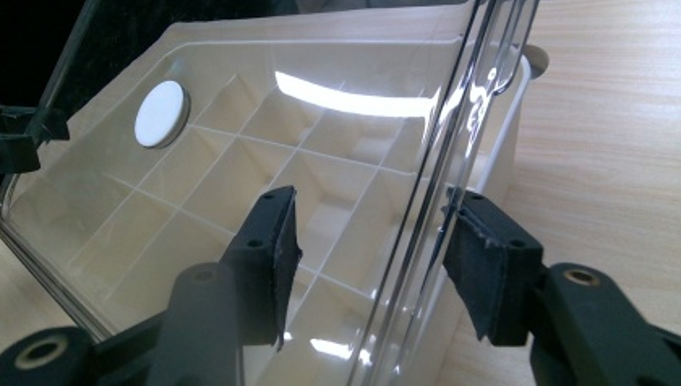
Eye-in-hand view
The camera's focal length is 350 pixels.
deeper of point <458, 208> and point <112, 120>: point <112, 120>
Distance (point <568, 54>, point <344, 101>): 164 mm
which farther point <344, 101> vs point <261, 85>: point <261, 85>
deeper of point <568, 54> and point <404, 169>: point <568, 54>
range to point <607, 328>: 55 mm
